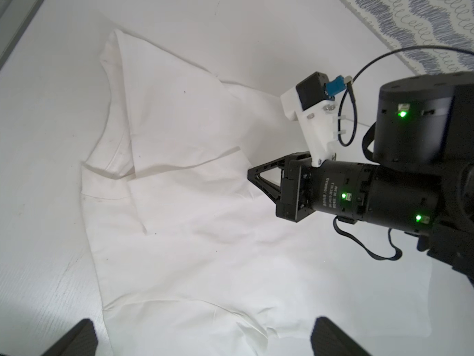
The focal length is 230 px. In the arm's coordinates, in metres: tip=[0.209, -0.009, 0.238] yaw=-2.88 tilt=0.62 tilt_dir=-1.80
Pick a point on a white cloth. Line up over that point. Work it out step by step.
White cloth: at (214, 276)
Going straight down, the gripper lands at: (152, 251)
Gap right in the picture ≈ 0.090 m
Gap up in the picture ≈ -0.038 m
Picture right, in the arm's axes = (cos(yaw), sin(yaw)) = (cos(-2.88), sin(-2.88)) = (-0.966, -0.259)
Picture up, in the arm's axes = (-sin(yaw), cos(yaw)) = (0.259, -0.966)
Move = gap right * picture right + gap up * picture up = 0.090 * (-0.966, -0.259) + (-0.038) * (0.259, -0.966) = (-0.097, 0.013) m
Target = tip + move = (0.209, -0.009) + (-0.097, 0.013) = (0.112, 0.004) m
Length of the move = sqrt((-0.097)^2 + 0.013^2) = 0.098 m
Already lined up (within 0.02 m)? 0.098 >= 0.02, so no
